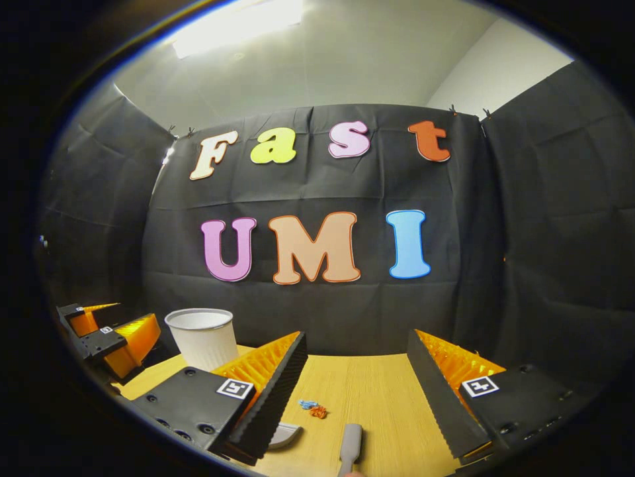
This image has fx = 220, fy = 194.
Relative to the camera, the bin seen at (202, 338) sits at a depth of 41.6 cm.
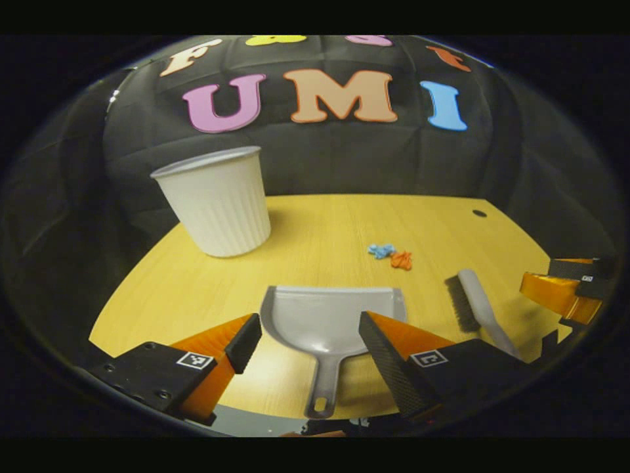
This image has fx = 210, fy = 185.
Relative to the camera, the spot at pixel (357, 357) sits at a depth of 22.4 cm.
